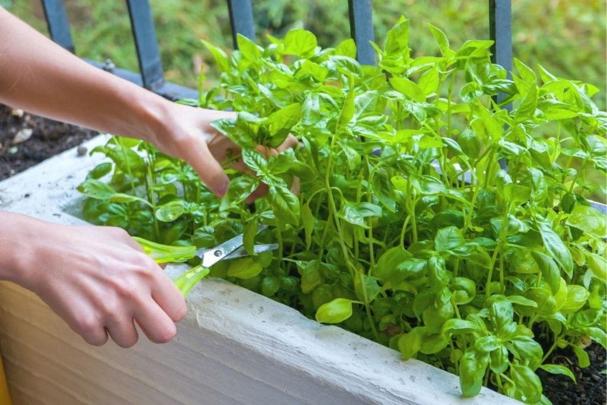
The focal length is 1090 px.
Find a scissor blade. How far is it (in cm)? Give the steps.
Pixel: (222, 249)
Edges: (202, 260), (267, 226)
Size in pixels = √((267 - 202)² + (260 - 226)²) = 73 px
Physical size ≈ 5.3 cm
Distance from the camera = focal length · physical size / size in pixels = 1090 · 5.3 / 73 = 79.1 cm
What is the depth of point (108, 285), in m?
0.704
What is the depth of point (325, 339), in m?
0.750
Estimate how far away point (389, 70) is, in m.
0.793
